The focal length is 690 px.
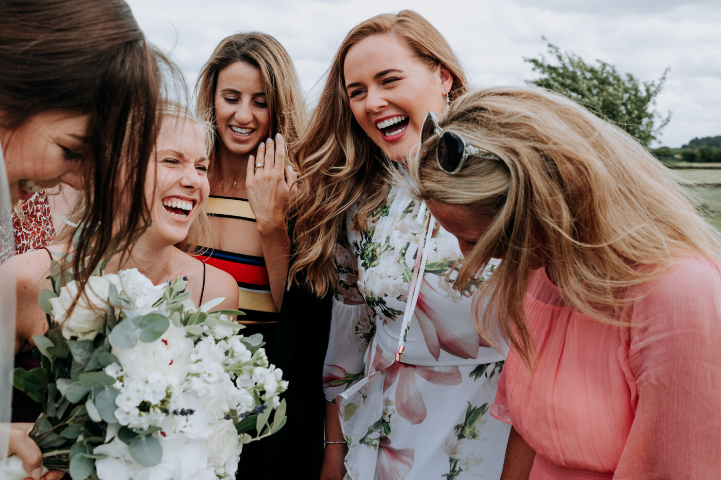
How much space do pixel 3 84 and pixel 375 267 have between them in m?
1.65

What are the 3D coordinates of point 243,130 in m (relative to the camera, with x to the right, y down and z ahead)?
(-0.62, -0.58, 3.58)

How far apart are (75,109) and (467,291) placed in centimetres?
149

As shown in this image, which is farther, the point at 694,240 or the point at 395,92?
the point at 395,92

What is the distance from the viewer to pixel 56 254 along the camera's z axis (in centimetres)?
219

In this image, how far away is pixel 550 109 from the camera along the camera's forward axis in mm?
1778

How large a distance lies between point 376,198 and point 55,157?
1666 millimetres

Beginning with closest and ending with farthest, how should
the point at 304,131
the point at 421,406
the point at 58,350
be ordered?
the point at 58,350
the point at 421,406
the point at 304,131

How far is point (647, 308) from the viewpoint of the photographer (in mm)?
1630

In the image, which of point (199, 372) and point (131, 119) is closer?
point (131, 119)

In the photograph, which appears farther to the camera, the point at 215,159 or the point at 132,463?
the point at 215,159

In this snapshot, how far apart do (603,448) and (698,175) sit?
18.1 meters

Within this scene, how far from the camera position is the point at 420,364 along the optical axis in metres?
2.60

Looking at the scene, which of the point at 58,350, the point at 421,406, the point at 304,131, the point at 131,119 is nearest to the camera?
the point at 131,119

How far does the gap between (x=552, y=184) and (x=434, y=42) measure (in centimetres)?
145

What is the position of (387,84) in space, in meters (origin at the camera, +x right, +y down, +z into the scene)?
(0.10, -0.64, 2.84)

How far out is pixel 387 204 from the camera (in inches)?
113

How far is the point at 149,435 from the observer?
5.47 feet

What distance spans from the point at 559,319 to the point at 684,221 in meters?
0.39

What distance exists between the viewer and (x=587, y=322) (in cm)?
183

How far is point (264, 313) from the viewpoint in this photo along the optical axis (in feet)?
10.7

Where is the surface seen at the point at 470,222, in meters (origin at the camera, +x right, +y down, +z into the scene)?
(0.27, -0.05, 1.79)

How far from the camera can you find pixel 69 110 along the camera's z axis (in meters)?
1.39
